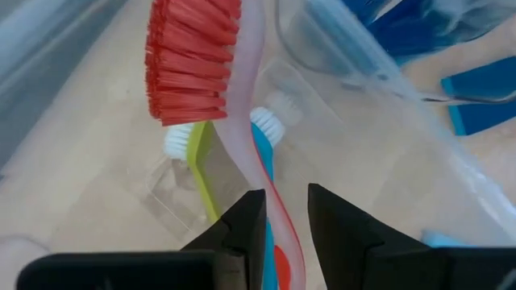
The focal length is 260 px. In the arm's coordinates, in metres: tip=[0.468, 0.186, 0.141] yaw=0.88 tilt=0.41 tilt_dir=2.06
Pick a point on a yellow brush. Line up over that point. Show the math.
Yellow brush: at (200, 164)
Spot straight below the gripper: (248, 172)
Offset right in the image ~ -0.043 m
Offset up in the image ~ 0.008 m
Image right, in the arm's axes = (cos(yaw), sin(yaw)) = (cos(0.88), sin(0.88)) = (0.637, 0.771)
Image up, in the arm's axes = (-sin(yaw), cos(yaw)) = (-0.771, 0.637)
Move = offset right * image right + offset up * image up = -0.043 * (0.637, 0.771) + 0.008 * (-0.771, 0.637) = (-0.034, -0.028) m
Target = tip + move = (0.468, 0.186) + (-0.034, -0.028) = (0.434, 0.158) m
Distance to move = sqrt((-0.034)**2 + (-0.028)**2) = 0.044 m
Lined up before the move (within 0.02 m)? 0.044 >= 0.02, so no
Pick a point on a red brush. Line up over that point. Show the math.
Red brush: at (194, 64)
Spot straight below the gripper: (248, 172)
Offset right in the image ~ -0.037 m
Offset up in the image ~ 0.051 m
Image right, in the arm's axes = (cos(yaw), sin(yaw)) = (cos(0.88), sin(0.88)) = (0.637, 0.771)
Image up, in the arm's axes = (-sin(yaw), cos(yaw)) = (-0.771, 0.637)
Move = offset right * image right + offset up * image up = -0.037 * (0.637, 0.771) + 0.051 * (-0.771, 0.637) = (-0.063, 0.004) m
Target = tip + move = (0.468, 0.186) + (-0.063, 0.004) = (0.405, 0.190) m
Distance to move = sqrt((-0.063)**2 + 0.004**2) = 0.063 m
Lined up before the move (within 0.02 m)? 0.063 >= 0.02, so no
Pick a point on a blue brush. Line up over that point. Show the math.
Blue brush: at (266, 140)
Spot straight below the gripper: (248, 172)
Offset right in the image ~ 0.010 m
Offset up in the image ~ 0.027 m
Image right, in the arm's axes = (cos(yaw), sin(yaw)) = (cos(0.88), sin(0.88)) = (0.637, 0.771)
Image up, in the arm's axes = (-sin(yaw), cos(yaw)) = (-0.771, 0.637)
Move = offset right * image right + offset up * image up = 0.010 * (0.637, 0.771) + 0.027 * (-0.771, 0.637) = (-0.014, 0.025) m
Target = tip + move = (0.468, 0.186) + (-0.014, 0.025) = (0.454, 0.211) m
Distance to move = sqrt((-0.014)**2 + 0.025**2) = 0.029 m
Lined up before the move (within 0.02 m)? 0.029 >= 0.02, so no
